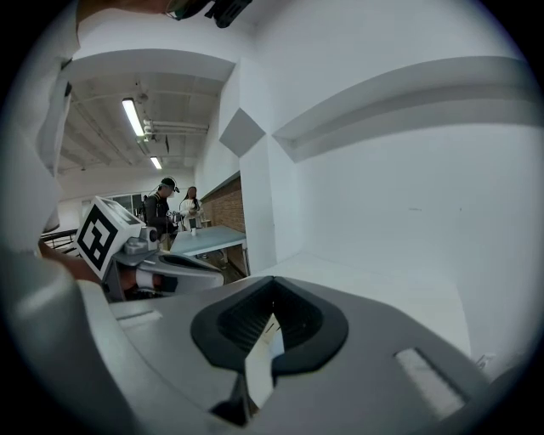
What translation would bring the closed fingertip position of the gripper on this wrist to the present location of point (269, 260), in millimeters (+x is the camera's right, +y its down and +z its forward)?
(-34, 229, 631)

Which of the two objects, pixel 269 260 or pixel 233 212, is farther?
pixel 233 212

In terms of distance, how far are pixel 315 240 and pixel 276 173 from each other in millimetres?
424

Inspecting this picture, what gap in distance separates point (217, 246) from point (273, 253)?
2.546 ft

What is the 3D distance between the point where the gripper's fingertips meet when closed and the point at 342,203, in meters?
0.553

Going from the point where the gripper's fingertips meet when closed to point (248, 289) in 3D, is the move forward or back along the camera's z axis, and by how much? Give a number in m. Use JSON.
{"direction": "back", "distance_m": 0.023}

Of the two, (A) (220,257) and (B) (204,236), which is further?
(A) (220,257)

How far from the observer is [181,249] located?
1.042 meters

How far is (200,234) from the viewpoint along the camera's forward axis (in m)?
1.626

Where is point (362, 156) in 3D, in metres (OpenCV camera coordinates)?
(0.358, -0.234, 0.449)

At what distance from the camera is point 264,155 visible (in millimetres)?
668

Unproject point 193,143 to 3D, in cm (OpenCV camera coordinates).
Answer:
(-256.8, -218.0, 330.6)

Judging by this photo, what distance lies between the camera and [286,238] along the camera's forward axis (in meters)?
0.710

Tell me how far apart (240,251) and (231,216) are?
0.533 meters

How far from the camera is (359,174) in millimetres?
475

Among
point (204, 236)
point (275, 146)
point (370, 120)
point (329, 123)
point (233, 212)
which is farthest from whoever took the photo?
point (233, 212)

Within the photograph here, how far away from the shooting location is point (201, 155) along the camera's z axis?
2.959 m

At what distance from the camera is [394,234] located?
384 mm

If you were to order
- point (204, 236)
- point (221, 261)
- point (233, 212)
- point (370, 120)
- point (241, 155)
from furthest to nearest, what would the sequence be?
point (221, 261) → point (233, 212) → point (204, 236) → point (241, 155) → point (370, 120)

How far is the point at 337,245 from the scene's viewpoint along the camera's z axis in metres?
0.590

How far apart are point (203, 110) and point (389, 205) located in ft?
10.990

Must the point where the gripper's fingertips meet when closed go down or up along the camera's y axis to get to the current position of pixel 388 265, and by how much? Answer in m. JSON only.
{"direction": "down", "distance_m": 0.160}

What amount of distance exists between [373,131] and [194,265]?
0.687 m

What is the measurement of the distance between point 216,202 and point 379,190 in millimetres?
2672

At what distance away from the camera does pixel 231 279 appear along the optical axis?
5.628 feet

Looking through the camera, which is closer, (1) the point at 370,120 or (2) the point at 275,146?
(1) the point at 370,120

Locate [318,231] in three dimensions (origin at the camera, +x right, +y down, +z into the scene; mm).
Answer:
(230, 100, 674)
